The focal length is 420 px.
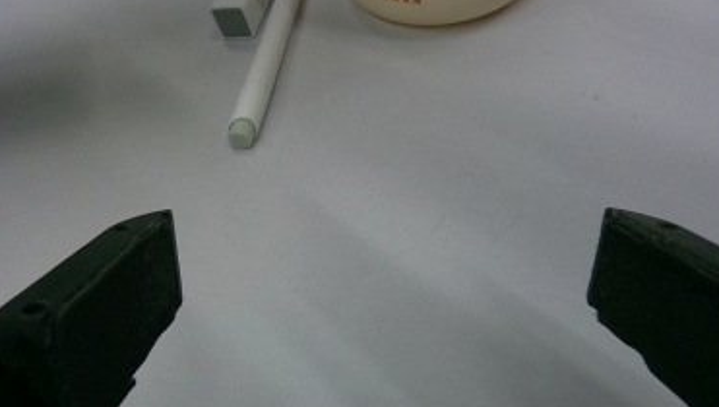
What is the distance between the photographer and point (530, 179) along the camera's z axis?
15.0 centimetres

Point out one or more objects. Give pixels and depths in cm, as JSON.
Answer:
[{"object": "small white-grey block", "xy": [247, 0], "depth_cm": 20.7}, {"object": "white stick-shaped pen", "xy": [268, 53], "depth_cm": 19.4}]

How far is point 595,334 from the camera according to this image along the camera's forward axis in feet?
0.395

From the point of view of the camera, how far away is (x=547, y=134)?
0.523 feet

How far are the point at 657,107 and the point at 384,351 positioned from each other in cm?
13.5

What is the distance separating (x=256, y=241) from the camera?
0.151 meters

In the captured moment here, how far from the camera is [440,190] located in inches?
6.00

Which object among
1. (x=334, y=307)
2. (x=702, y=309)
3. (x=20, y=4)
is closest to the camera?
(x=702, y=309)

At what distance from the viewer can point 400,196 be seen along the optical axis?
0.503 feet

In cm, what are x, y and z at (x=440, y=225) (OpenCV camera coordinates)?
(2.8, 0.8, 14.5)

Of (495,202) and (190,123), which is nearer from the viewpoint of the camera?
(495,202)

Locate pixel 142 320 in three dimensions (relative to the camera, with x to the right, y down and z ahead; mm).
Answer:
(-39, 21, 75)

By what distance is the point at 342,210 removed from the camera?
0.154 m

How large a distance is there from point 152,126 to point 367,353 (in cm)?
14.5

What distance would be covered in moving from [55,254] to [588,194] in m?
0.199

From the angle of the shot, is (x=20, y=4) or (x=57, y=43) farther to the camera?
(x=20, y=4)

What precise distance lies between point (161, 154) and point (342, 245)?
0.096 metres

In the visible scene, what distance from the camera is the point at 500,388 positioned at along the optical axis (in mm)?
116
